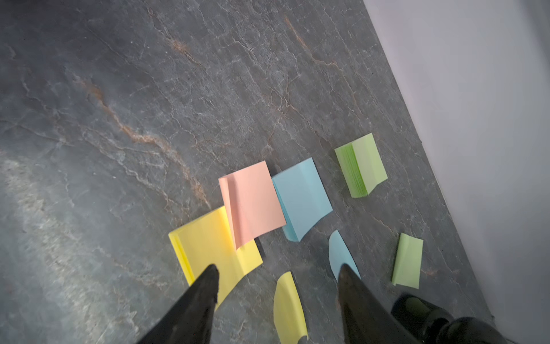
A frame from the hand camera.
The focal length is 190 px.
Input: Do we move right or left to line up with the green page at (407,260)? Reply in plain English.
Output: Should be right.
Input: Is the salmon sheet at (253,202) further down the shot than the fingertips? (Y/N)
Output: N.
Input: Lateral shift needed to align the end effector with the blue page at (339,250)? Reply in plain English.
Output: From here, 3.5 in right.
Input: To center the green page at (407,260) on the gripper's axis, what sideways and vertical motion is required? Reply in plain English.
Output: Aligning the claw with the green page at (407,260) in the gripper's own frame takes 8.5 in right and 7.3 in down.
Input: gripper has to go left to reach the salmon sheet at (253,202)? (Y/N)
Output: Y.
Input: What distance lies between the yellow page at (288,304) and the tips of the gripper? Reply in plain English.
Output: 7.2 in, roughly.
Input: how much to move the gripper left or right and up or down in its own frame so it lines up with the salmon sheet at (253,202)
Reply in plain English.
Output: The gripper should go 1.1 in left and 1.9 in down.
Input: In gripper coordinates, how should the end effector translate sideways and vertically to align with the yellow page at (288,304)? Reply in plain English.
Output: The in-plane displacement from the gripper axis to the yellow page at (288,304) amounts to 0.6 in right and 6.4 in down.
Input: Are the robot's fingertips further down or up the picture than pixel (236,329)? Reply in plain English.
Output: In the picture, the robot's fingertips appear further up.
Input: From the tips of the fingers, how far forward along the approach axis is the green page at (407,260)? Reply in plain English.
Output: That'd be 6.4 in.
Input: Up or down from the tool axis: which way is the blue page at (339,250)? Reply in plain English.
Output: In the gripper frame, the vertical direction toward the blue page at (339,250) is down.
